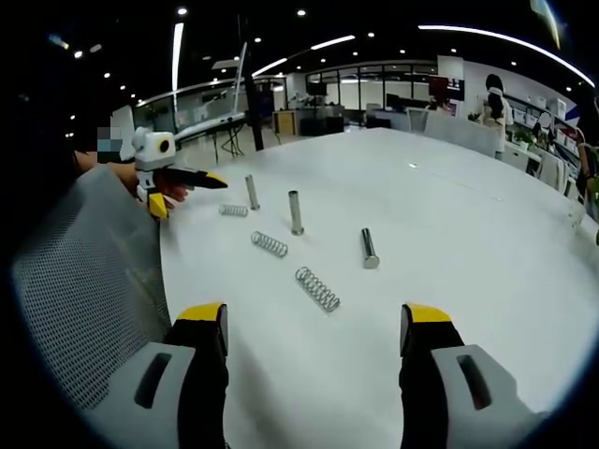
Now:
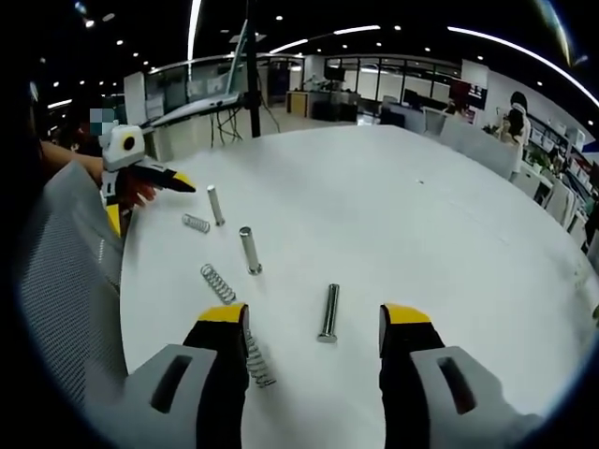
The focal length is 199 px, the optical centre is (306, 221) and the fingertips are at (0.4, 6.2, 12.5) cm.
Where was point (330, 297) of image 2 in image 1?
[365, 236]
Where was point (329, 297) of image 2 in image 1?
[365, 236]
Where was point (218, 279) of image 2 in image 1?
[269, 240]
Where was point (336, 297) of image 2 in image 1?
[369, 236]
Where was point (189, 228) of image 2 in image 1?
[227, 216]
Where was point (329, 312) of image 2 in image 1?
[368, 244]
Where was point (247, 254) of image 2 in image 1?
[293, 216]
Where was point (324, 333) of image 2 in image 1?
[369, 256]
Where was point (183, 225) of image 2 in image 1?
[220, 215]
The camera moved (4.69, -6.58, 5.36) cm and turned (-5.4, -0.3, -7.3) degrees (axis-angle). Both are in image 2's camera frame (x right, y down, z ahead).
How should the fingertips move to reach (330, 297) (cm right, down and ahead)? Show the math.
Same point in image 1: (365, 236)
Lens distortion: small
Without the rotation = (365, 236) rotated by (5.4, 0.3, 7.3) degrees = (365, 225)
Shift in y = 225 - 297 = -72 px
Pixels from centre = 225 - 221 = 4 px
Depth = (focal length * move down - pixels from centre * move ahead) / shift = (199 * (-6.58) - 4 * 5.36) / (-72) = (-1309.42 - 21.44) / (-72) = -1330.86 / (-72) = 18.5 cm
Right of the camera: about 2.4 cm
Down from the camera: about 7.5 cm
Offset = (right, down, depth) - fingertips = (2.4, 7.5, 18.5) - (0.4, 6.2, 12.5) = (2.0, 1.3, 6.0) cm
Between the fingers? no
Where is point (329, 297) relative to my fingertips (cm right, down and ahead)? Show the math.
Same point in image 1: (365, 236)
Lens distortion: small
Without the rotation = (365, 236) rotated by (5.4, 0.3, 7.3) degrees = (365, 225)
Shift in y = 225 - 297 = -72 px
Pixels from centre = 225 - 221 = 4 px
Depth = (focal length * move down - pixels from centre * move ahead) / shift = (199 * (-6.58) - 4 * 5.36) / (-72) = (-1309.42 - 21.44) / (-72) = -1330.86 / (-72) = 18.5 cm
Right of the camera: about 2.3 cm
Down from the camera: about 7.5 cm
Offset = (right, down, depth) - fingertips = (2.3, 7.5, 18.5) - (0.4, 6.2, 12.5) = (1.9, 1.3, 6.0) cm
Between the fingers? no
